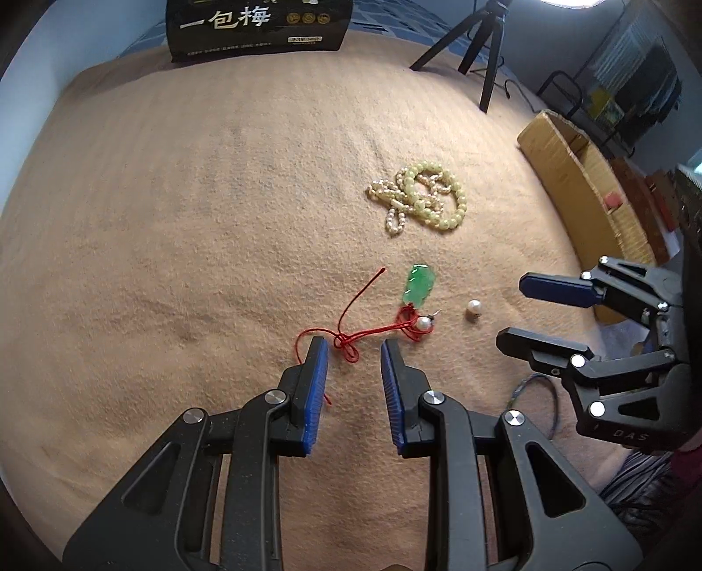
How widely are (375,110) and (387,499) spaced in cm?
30.8

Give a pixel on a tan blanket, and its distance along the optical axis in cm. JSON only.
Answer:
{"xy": [175, 219], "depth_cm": 14.5}

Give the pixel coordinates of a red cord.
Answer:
(351, 340)

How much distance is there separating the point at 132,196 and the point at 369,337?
0.192m

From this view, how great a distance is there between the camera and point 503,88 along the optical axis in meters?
0.373

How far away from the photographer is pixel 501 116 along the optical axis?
0.308 metres

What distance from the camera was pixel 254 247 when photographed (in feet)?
0.493

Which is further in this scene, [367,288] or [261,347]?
[367,288]

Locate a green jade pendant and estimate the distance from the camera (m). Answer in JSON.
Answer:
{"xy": [418, 283], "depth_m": 0.164}

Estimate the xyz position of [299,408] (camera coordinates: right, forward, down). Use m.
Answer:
(-0.016, 0.073, 0.039)

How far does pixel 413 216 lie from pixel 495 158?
15.5 centimetres

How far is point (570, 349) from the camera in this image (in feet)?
0.323

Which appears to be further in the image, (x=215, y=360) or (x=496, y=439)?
(x=215, y=360)

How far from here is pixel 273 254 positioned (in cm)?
15.2

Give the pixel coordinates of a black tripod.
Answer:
(478, 39)

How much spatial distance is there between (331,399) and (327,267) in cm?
7.3

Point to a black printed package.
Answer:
[259,26]

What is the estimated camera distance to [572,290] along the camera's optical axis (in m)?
0.123

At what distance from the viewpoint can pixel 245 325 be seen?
13.4cm

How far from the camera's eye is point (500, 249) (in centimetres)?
19.3

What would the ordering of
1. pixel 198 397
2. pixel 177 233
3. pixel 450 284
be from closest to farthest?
pixel 198 397 < pixel 177 233 < pixel 450 284

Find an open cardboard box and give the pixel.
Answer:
[583, 185]

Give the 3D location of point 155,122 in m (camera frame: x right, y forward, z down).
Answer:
(-0.184, 0.170, -0.144)
